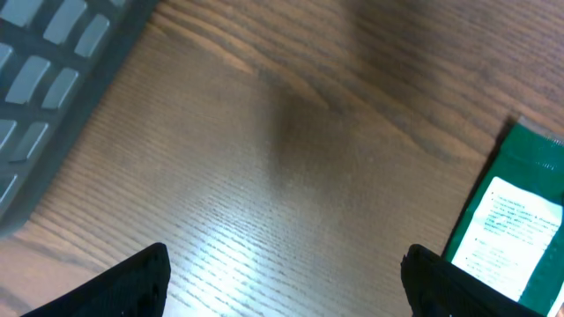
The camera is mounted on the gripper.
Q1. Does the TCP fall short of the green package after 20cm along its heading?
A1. Nope

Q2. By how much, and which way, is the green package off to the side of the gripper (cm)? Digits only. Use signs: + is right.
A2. 15.8

